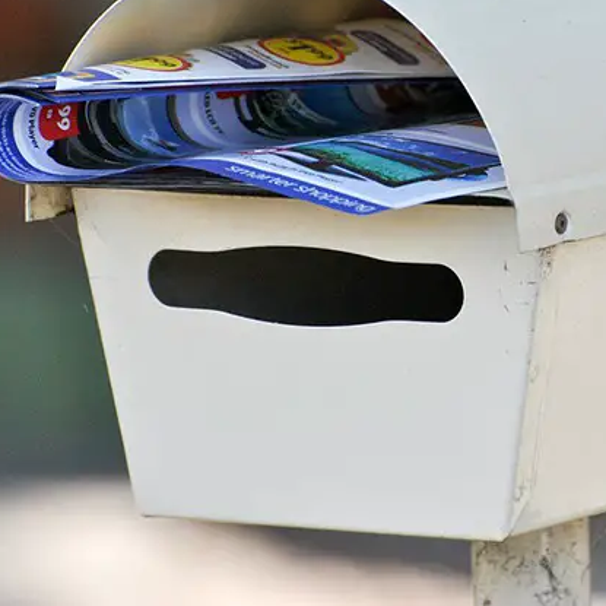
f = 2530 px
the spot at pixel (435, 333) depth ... 1.2m
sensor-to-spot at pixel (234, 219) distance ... 1.2m
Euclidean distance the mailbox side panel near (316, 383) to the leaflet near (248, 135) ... 0.2m
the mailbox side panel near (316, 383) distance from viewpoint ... 1.2m
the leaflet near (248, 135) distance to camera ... 1.3m
